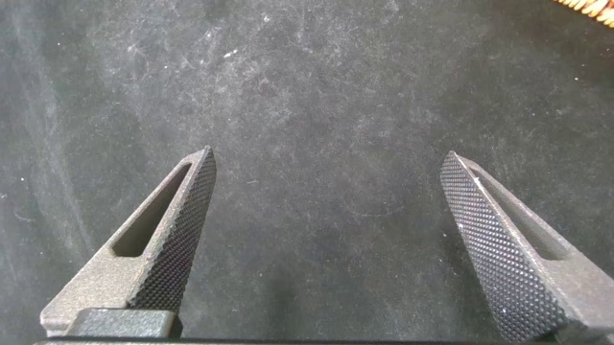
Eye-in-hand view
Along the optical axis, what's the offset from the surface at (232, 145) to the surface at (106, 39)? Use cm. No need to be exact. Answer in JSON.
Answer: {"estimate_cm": 6}
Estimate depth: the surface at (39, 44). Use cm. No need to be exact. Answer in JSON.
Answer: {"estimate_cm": 31}
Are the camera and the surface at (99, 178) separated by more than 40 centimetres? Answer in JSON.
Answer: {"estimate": false}
